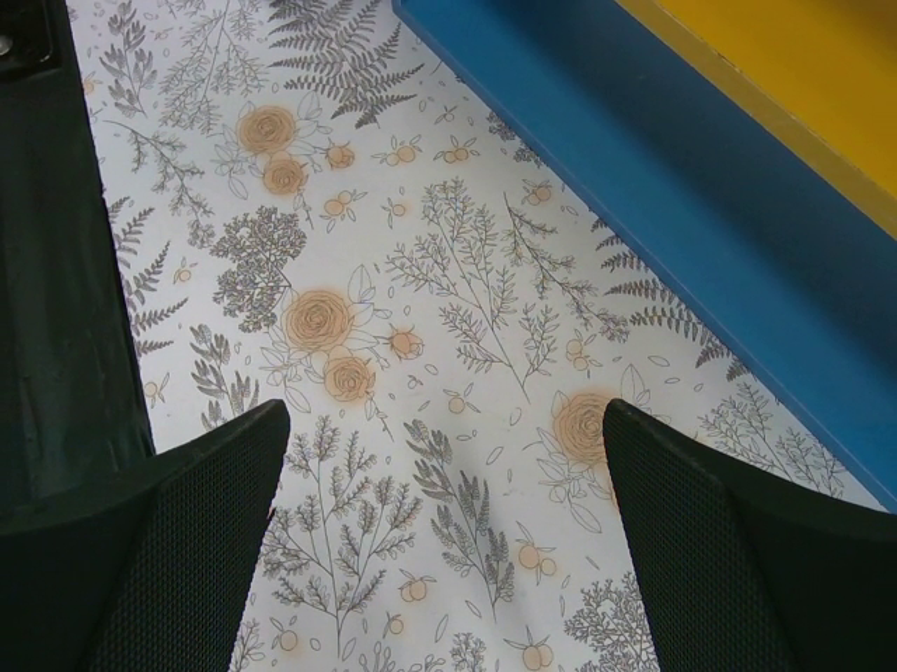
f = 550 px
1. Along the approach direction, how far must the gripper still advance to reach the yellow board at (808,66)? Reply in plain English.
That'd be 13.4 cm.
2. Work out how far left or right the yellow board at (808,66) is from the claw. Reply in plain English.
Looks like 13.8 cm right.
